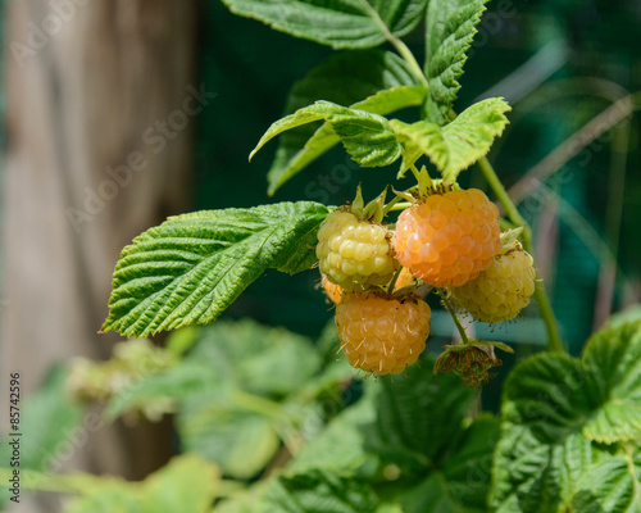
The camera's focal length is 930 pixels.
I'm about to grab the green leaf near (x=205, y=263). How wide is it in millimetres? -> about 21 mm
Measured side to side, is the unripe raspberry near (x=449, y=237) larger than 10 mm? -> yes
Before the grasp: does the yellow raspberry near (x=382, y=331) fit within a 35 mm grip aperture? -> yes
Set the gripper width for the raspberry cluster near (x=427, y=258): how wide is it in millimetres? -> about 38 mm
Can u tell how long the green leaf near (x=205, y=263) is
Answer in millimetres. -> about 48 mm
Give me the depth of the raspberry cluster near (x=427, y=258). Answer in millimetres. -> about 174 mm
